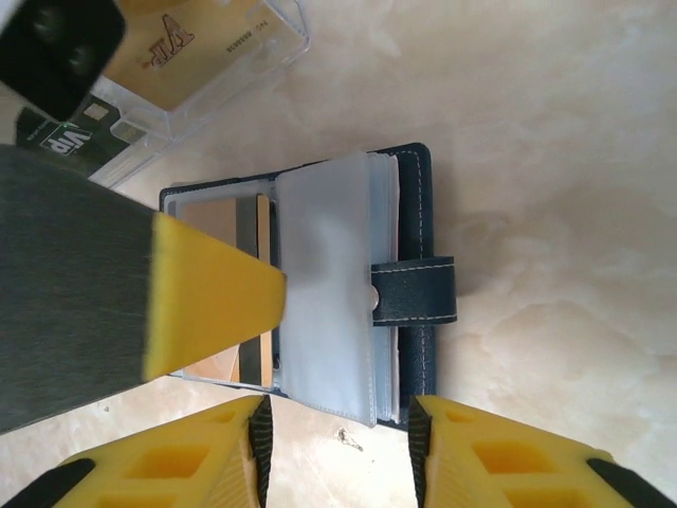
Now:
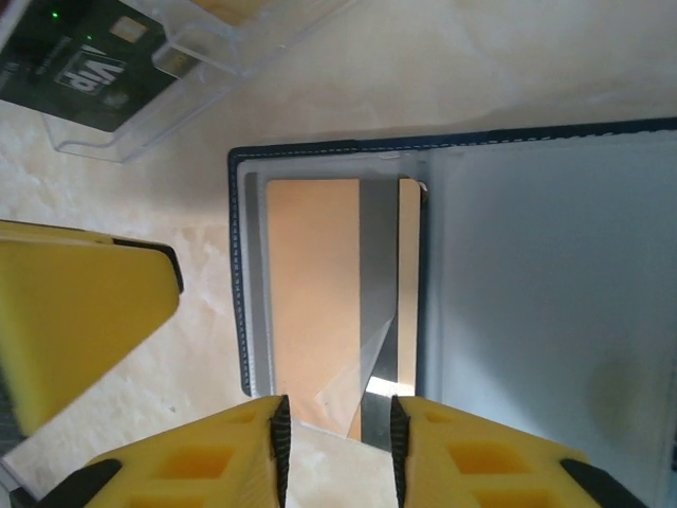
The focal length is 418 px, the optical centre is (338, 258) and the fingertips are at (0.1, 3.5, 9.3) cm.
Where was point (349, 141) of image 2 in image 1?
[234, 178]
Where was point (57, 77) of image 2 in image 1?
[42, 142]
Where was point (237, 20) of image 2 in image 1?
[170, 108]
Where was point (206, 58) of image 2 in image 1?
[149, 130]
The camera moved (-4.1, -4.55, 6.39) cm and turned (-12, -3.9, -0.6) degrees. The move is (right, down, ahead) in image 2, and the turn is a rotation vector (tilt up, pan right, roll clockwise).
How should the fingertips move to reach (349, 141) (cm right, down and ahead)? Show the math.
Match in image 1: (234, 178)
Lens distortion: small
With the camera's turn undone = (234, 178) rotated by (12, 3.9, 0.6) degrees = (259, 83)
Shift in x = 259 − 349 = -90 px
Pixels from centre = 259 − 338 = -79 px
Depth = (focal length × move right − pixels from centre × move ahead) ÷ shift = (418 × (-4.1) − (-79) × 6.39) ÷ (-90) = (-1713.8 − (-504.81)) ÷ (-90) = -1208.99 ÷ (-90) = 13.4 cm
Right of the camera = (x − centre x) × depth ÷ focal length = (349 − 338) × 13.4 ÷ 418 = 0.4 cm
Down from the camera = (y − centre y) × depth ÷ focal length = (141 − 258) × 13.4 ÷ 418 = -3.8 cm
From the fingertips = (right, down, depth) − fingertips = (0.4, -3.8, 13.4) − (0.1, 3.5, 9.3) = (0.3, -7.3, 4.1) cm
Between the fingers? no
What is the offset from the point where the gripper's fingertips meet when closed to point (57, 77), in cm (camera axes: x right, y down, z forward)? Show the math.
Match in image 1: (42, 142)
Lens distortion: small
With the camera's turn undone = (42, 142) rotated by (12, 3.9, 0.6) degrees = (62, 45)
Shift in y = 45 − 77 = -32 px
Pixels from centre = 45 − 258 = -213 px
Depth = (focal length × move down − pixels from centre × move ahead) ÷ shift = (418 × (-4.55) − (-213) × 6.39) ÷ (-32) = (-1901.9 − (-1361.07)) ÷ (-32) = -540.83 ÷ (-32) = 16.9 cm
Right of the camera ≈ -11.5 cm
Down from the camera ≈ -7.4 cm
From the fingertips = (right, down, depth) − fingertips = (-11.5, -7.4, 16.9) − (0.1, 3.5, 9.3) = (-11.6, -10.9, 7.6) cm
Between the fingers? no
